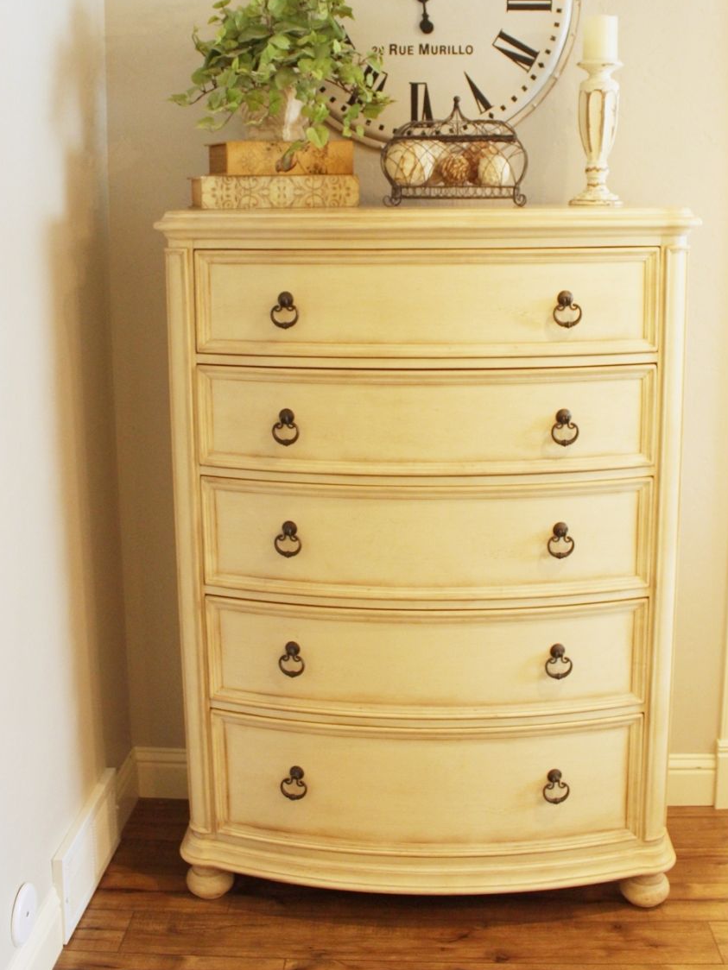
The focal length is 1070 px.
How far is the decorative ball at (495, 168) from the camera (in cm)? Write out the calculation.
Edge pixels: (495, 146), (495, 187)
Actual span ~ 8.3 cm
Span in the image = 187 - 146 = 41 px
Distance = focal length * actual span / span in the image = 1070 * 8.3 / 41 = 216.6 cm
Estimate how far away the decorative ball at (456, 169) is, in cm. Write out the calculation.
Edge pixels: (436, 168), (475, 169)
Actual span ~ 8.0 cm
Span in the image = sqrt((475 - 436)**2 + (169 - 168)**2) = 39 px
Distance = focal length * actual span / span in the image = 1070 * 8.0 / 39 = 219.5 cm
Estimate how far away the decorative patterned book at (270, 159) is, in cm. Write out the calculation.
Edge pixels: (208, 158), (353, 156)
Actual span ~ 29.2 cm
Span in the image = sqrt((353 - 208)**2 + (158 - 156)**2) = 145 px
Distance = focal length * actual span / span in the image = 1070 * 29.2 / 145 = 215.5 cm
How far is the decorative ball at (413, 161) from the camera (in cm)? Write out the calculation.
Edge pixels: (384, 163), (435, 163)
Actual span ~ 10.3 cm
Span in the image = 435 - 384 = 51 px
Distance = focal length * actual span / span in the image = 1070 * 10.3 / 51 = 216.1 cm
